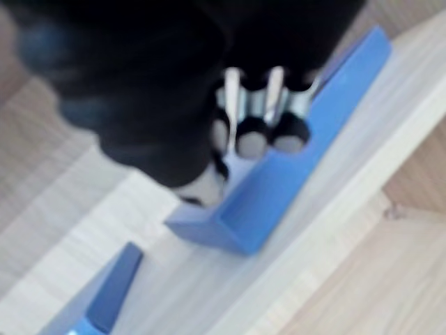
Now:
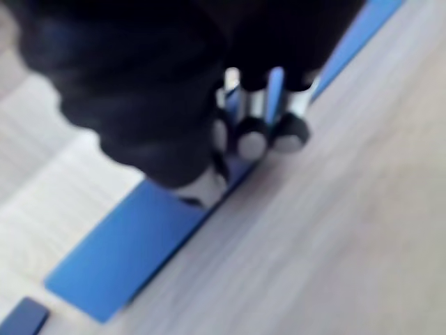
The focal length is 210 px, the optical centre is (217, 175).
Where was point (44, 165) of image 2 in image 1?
hidden
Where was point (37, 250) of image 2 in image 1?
[128, 210]
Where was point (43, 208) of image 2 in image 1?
[132, 183]
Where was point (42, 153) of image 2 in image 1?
hidden
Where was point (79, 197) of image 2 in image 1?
hidden
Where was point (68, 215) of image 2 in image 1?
[147, 188]
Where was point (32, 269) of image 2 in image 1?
[124, 222]
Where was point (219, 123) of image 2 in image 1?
on the gripper
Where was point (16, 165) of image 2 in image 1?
hidden
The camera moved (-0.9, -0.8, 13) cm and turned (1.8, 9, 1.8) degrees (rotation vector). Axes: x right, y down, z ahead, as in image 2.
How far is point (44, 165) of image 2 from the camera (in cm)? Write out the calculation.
Match in image 1: hidden, so can't triangulate
Estimated depth ≈ 29.6 cm
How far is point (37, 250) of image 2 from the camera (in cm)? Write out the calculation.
Match in image 1: (128, 210)
Lens distortion: small
With the camera's turn undone = (128, 210) rotated by (-1.8, -9, -1.8) degrees = (87, 224)
Parallax in x = 87 - 37 = 50 px
Pixels from centre = 87 - 217 = -130 px
Depth = (focal length · move right - pixels from centre · move ahead) / parallax = (210 · (-0.9) - (-130) · 13) / 50 = (-189 - (-1690)) / 50 = 1501 / 50 = 30.0 cm
